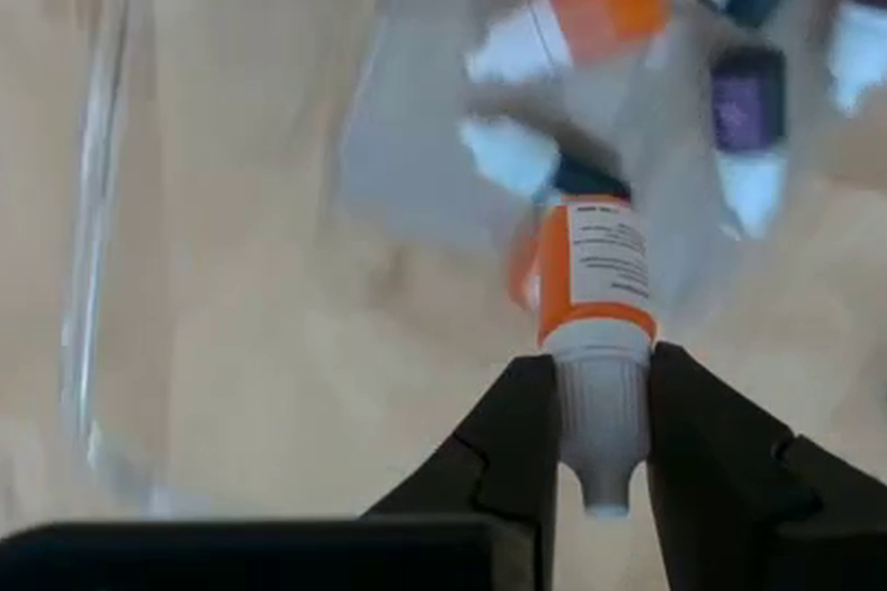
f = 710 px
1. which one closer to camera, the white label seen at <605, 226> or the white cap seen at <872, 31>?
the white label
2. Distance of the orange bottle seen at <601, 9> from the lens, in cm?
roughly 16 centimeters
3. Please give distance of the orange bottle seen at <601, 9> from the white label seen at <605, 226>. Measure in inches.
roughly 3 inches
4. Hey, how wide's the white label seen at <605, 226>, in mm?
roughly 12 millimeters
